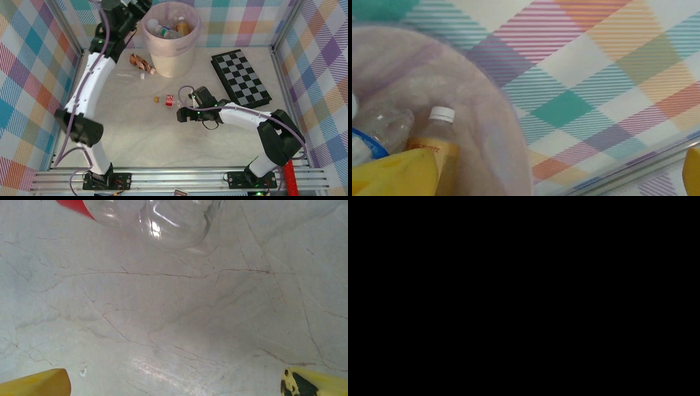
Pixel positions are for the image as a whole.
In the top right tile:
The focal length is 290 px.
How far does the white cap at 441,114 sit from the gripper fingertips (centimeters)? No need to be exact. That's about 32 cm.
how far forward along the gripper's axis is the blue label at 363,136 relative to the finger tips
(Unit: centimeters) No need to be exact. The blue label at 363,136 is 14 cm ahead.
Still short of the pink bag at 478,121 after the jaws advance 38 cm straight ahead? Nope
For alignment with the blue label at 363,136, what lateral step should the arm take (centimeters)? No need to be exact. 18 cm to the left, approximately.
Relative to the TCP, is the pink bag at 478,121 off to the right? Nope
